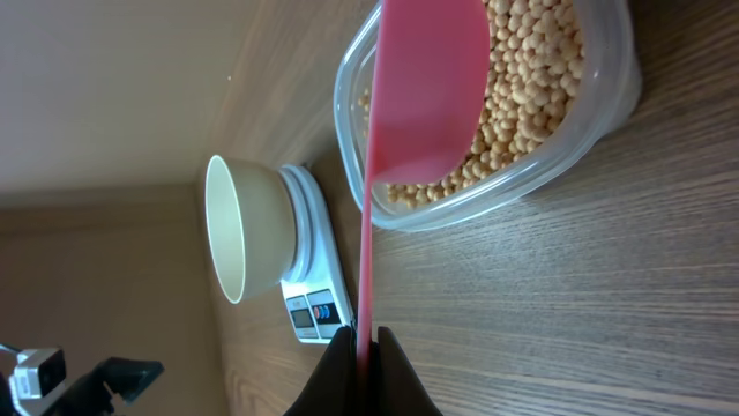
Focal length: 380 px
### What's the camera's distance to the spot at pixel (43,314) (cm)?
92.4 centimetres

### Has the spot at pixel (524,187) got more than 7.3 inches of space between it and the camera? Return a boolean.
false

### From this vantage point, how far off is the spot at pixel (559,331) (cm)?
20.8 centimetres

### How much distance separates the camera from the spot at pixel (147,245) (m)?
1.076 metres

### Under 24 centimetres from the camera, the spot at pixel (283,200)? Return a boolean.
false

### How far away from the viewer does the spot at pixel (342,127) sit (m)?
0.242 metres

